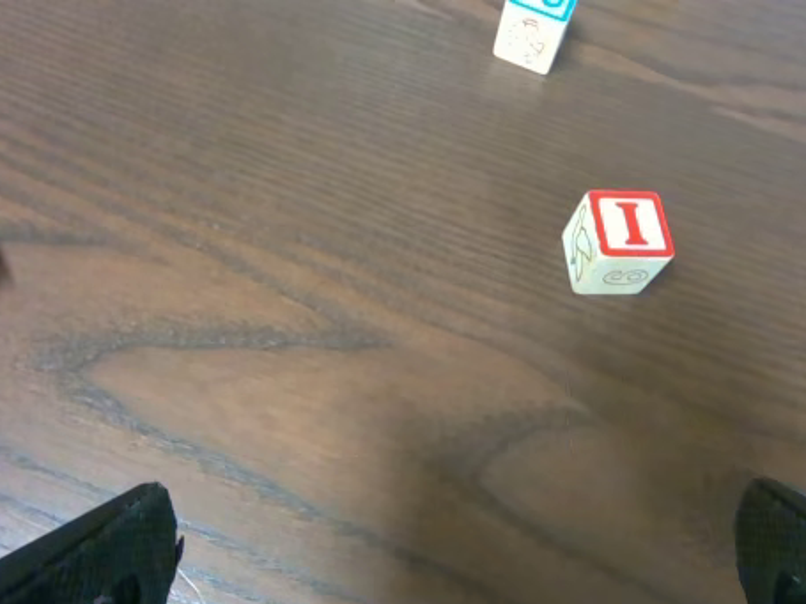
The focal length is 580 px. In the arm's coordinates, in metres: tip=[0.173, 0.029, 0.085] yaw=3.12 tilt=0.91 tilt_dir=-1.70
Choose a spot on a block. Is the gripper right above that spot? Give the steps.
Block: pixel (619, 247)
Where the gripper would land: (405, 566)
Error right in the image: about 0.072 m
Error up in the image: about 0.106 m
Image right, in the arm's axes = (cos(yaw), sin(yaw)) = (cos(3.12), sin(3.12)) = (-1.000, 0.022)
Image up, in the arm's axes = (-sin(yaw), cos(yaw)) = (-0.022, -1.000)
Move = error right * image right + error up * image up = 0.072 * (-1.000, 0.022) + 0.106 * (-0.022, -1.000) = (-0.074, -0.104) m
New position = tip + move = (0.173, 0.029) + (-0.074, -0.104) = (0.099, -0.075) m
Distance to move = sqrt((-0.074)^2 + (-0.104)^2) = 0.128 m
Lined up (within 0.02 m)? 0.128 >= 0.02, so no
